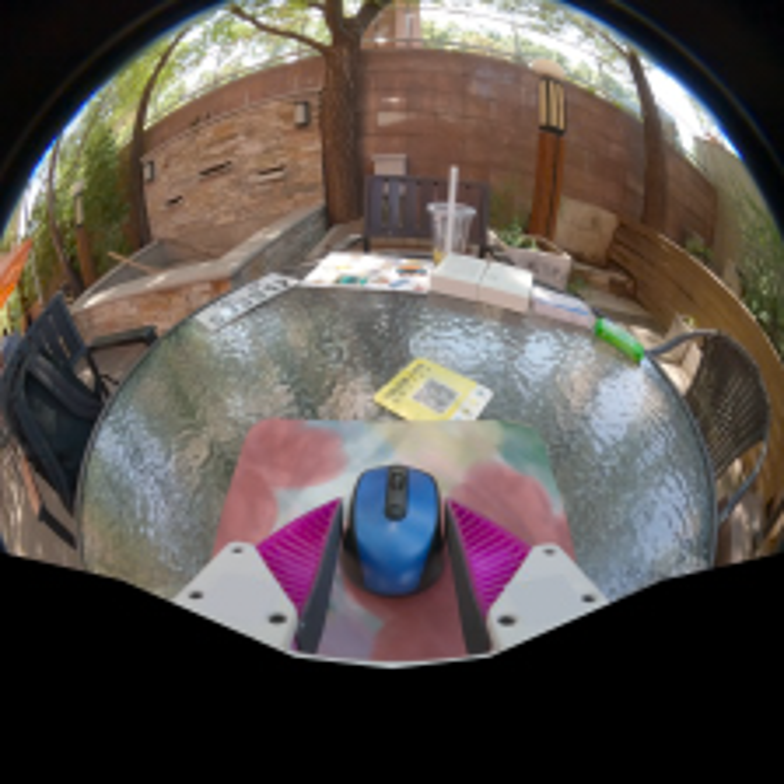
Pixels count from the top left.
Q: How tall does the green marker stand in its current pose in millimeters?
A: 20 mm
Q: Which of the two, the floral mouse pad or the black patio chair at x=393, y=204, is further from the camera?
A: The black patio chair
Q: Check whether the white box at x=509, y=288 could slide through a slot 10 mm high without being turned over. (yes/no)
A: No
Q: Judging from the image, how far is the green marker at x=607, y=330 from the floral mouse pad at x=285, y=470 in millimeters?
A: 447 mm
